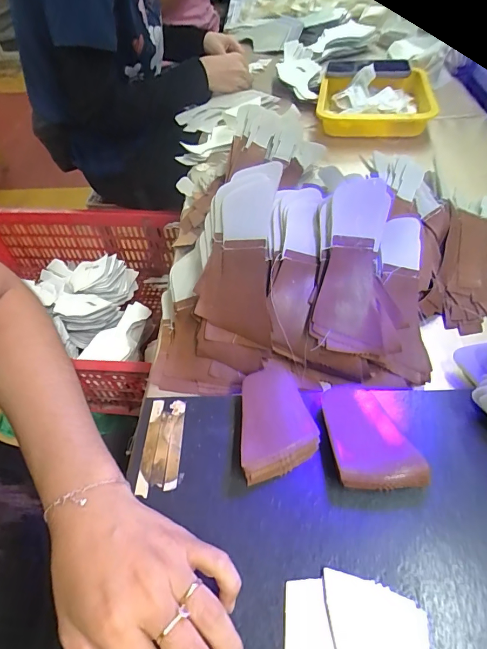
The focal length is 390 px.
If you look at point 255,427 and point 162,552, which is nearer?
point 162,552

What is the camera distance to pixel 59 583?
232 millimetres

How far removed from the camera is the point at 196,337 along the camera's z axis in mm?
384

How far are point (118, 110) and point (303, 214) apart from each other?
625 mm

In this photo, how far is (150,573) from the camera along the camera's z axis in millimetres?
224

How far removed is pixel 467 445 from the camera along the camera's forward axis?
307 millimetres

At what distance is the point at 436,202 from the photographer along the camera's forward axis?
0.455m

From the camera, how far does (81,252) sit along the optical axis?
0.981 m

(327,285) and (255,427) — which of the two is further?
(327,285)

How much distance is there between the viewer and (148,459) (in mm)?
317

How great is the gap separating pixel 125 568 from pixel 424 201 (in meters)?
0.466

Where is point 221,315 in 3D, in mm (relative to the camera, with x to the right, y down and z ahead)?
(-21, -9, 373)

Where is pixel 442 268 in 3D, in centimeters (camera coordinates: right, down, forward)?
(21.5, -6.0, 41.7)

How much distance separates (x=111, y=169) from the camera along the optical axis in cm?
86.3

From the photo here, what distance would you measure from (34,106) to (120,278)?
391 mm

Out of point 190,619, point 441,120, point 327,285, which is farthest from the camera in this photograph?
point 441,120

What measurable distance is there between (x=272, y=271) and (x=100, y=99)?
0.650 metres

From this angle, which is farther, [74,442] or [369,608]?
[74,442]

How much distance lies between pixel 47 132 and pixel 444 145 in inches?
31.43

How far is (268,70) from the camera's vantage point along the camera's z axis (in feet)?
3.005

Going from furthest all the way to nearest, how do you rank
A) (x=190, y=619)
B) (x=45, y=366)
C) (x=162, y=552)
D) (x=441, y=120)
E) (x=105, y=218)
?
(x=105, y=218) → (x=441, y=120) → (x=45, y=366) → (x=162, y=552) → (x=190, y=619)

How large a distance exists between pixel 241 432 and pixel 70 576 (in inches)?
5.65

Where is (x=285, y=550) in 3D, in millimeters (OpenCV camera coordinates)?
(29, 157, 268)
